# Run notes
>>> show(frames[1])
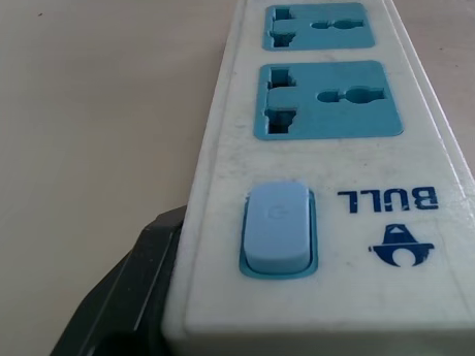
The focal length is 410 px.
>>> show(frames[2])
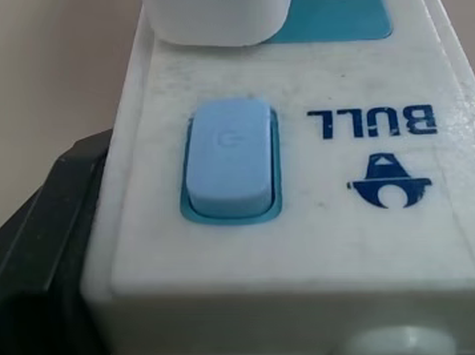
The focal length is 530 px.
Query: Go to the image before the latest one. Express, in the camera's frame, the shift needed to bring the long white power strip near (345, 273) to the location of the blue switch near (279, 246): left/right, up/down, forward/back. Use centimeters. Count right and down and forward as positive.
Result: -1.1, -0.4, 0.0
